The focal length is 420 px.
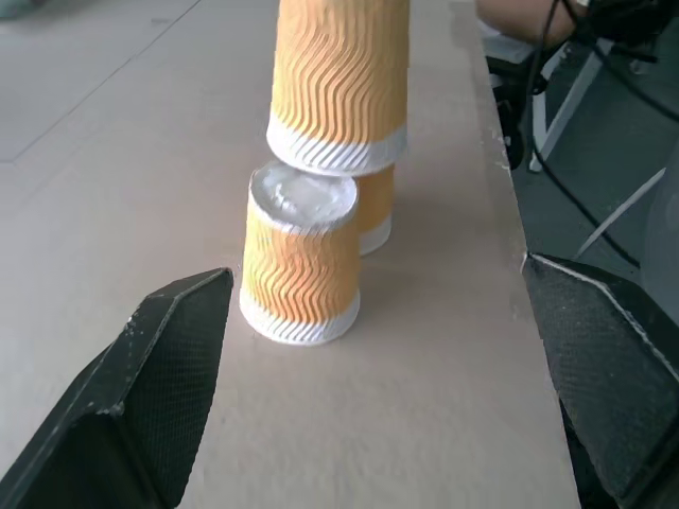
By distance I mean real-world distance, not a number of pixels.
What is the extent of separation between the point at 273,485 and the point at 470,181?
0.257 metres

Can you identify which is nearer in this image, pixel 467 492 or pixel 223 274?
pixel 223 274

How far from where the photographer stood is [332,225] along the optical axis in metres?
0.183

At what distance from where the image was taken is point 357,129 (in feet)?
0.597

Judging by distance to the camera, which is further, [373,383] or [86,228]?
[86,228]

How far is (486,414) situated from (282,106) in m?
0.175

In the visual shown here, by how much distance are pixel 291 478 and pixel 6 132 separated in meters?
0.357

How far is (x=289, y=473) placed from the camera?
18.3cm

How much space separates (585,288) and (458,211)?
242mm

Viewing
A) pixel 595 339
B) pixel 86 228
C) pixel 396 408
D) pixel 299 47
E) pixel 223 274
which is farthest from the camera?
pixel 86 228

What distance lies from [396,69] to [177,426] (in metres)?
0.160

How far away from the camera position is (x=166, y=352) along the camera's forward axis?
0.067 meters

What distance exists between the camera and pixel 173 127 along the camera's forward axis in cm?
35.7

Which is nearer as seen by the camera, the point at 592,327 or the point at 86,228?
the point at 592,327

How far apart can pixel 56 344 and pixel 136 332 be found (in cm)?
19.0

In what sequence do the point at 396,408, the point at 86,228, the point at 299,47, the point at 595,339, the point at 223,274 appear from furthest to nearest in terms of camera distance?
the point at 86,228 > the point at 396,408 > the point at 299,47 > the point at 223,274 > the point at 595,339

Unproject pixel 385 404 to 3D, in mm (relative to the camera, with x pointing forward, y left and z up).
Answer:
(207, -22, -73)

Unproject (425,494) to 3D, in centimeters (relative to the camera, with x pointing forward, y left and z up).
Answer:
(17.9, -3.7, -10.3)

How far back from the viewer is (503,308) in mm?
248

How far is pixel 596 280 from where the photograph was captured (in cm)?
7.0

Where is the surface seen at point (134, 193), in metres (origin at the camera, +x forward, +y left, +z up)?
(0.297, 0.148, 0.045)

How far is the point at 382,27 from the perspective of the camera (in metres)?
0.161

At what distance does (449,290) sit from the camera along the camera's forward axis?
0.255 meters
